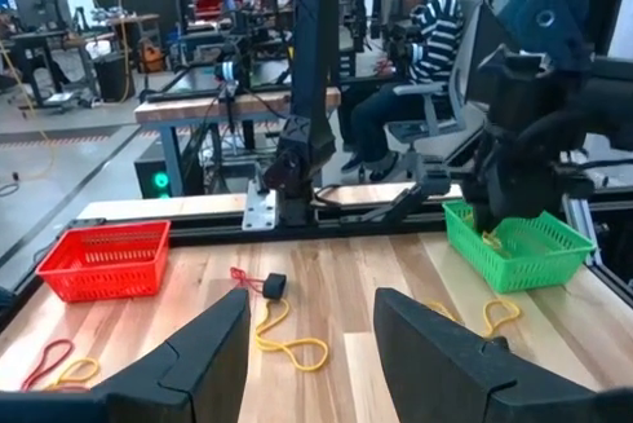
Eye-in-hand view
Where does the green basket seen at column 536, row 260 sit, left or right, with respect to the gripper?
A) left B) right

B)

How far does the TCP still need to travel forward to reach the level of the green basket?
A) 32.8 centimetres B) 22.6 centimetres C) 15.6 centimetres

A)

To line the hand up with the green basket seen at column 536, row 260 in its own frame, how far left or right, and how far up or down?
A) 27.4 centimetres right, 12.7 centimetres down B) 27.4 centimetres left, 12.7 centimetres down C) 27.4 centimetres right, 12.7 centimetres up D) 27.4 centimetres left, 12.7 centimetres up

A)

